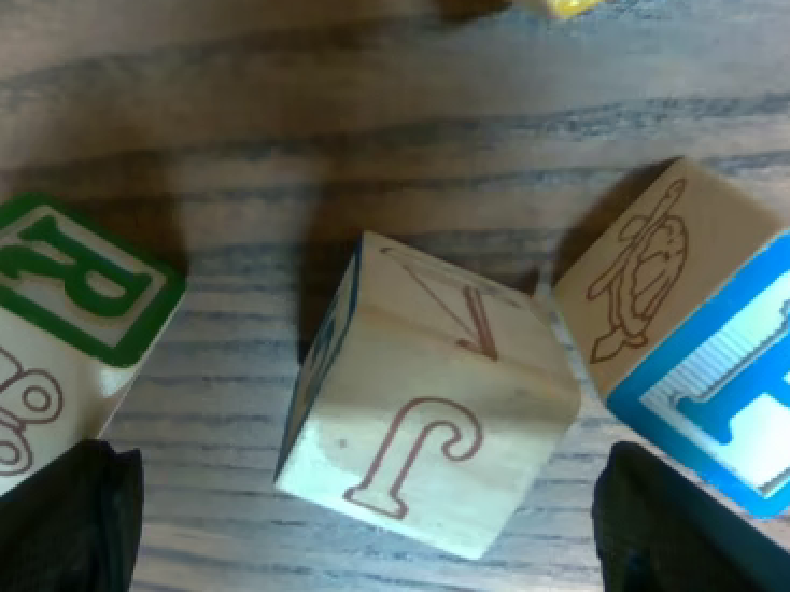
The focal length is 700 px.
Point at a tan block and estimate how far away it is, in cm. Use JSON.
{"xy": [438, 392], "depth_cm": 8.4}
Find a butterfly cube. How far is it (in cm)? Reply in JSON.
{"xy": [35, 306], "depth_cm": 9.0}
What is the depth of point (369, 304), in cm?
8.5
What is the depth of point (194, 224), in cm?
11.2
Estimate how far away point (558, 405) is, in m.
0.085
